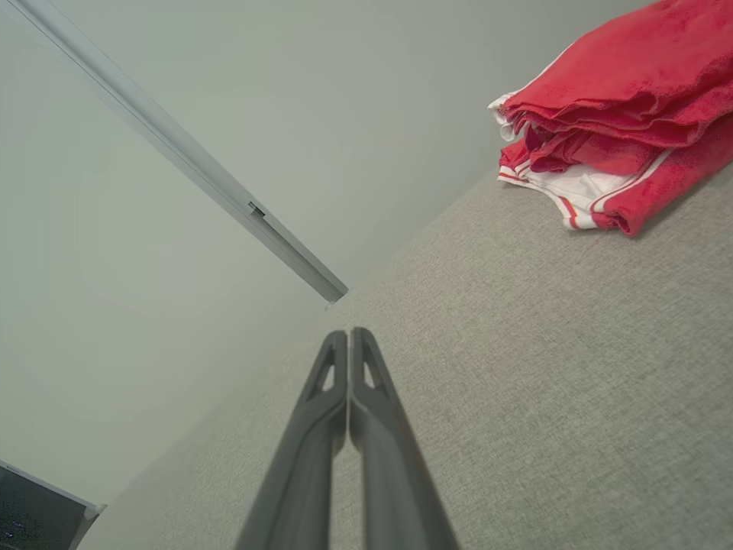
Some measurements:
The surface at 631,305 to the surface at 115,116, how far? I need it in cm. Roughly is fine.
77

Not the pixel distance, the real one: how far is the surface at 670,231 from the surface at 519,65? I need it in cm. Roughly is fine.
57

In this image, is the surface at 115,116 over 30 cm away from the camera? Write 1 for yes and 0 for no.
1

does the camera sit more than 33 cm from the surface at 519,65
Write 1 for yes and 0 for no.
1

How far is the surface at 514,293 from the surface at 74,270? I need it in cm. Roughly is fine.
84

Tell me the distance from the viewpoint to the surface at 514,293. I need it in cm. Roughly is fine.
25

I'd like the distance from the camera to the surface at 631,305. I need it in cm. Roughly is fine.
19

From the camera's point of view, is the surface at 348,194 or the surface at 670,231 farther away?
surface at 348,194

